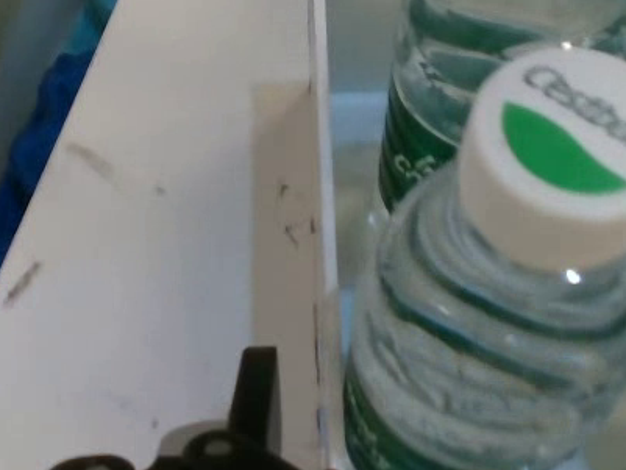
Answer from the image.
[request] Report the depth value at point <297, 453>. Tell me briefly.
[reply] The depth at point <297, 453> is 30.8 centimetres.
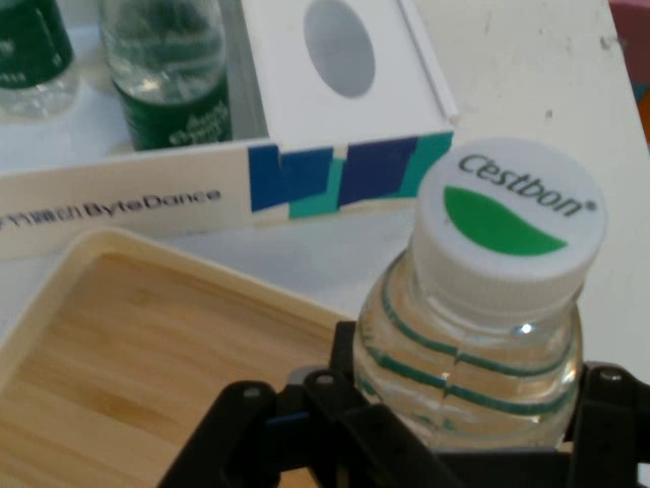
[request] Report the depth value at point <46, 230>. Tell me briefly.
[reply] The depth at point <46, 230> is 35.1 centimetres.
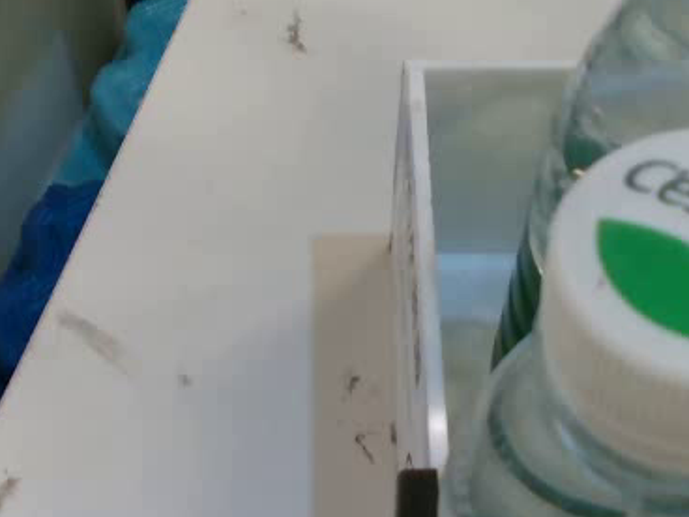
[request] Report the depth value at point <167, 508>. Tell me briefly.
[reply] The depth at point <167, 508> is 29.1 centimetres.
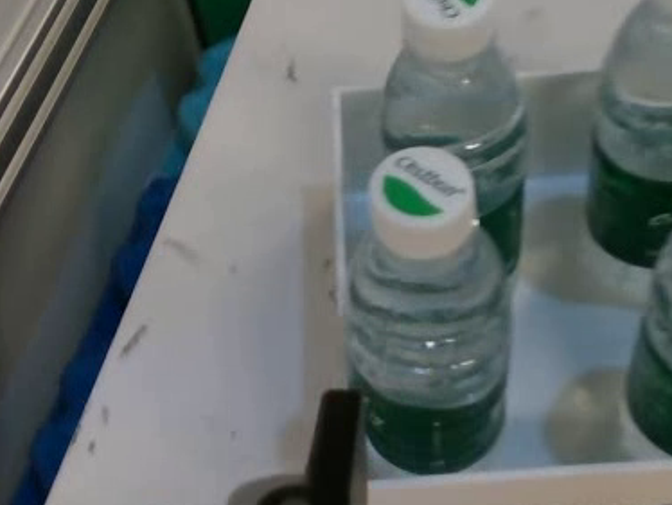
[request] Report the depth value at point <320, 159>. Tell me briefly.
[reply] The depth at point <320, 159> is 57.6 centimetres.
